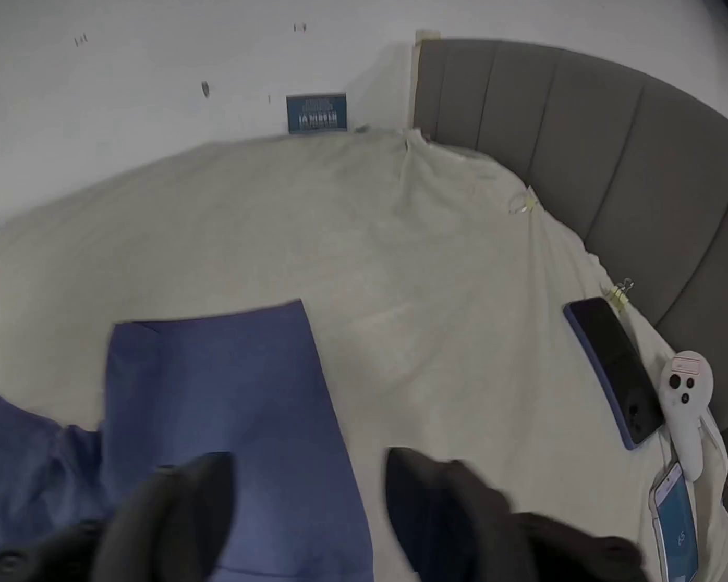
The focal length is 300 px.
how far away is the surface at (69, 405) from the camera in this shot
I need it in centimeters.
14.8
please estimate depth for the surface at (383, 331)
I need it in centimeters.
23.7
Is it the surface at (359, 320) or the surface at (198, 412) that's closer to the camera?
surface at (198, 412)
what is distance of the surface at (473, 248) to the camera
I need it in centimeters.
33.3
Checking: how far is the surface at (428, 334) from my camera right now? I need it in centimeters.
23.8
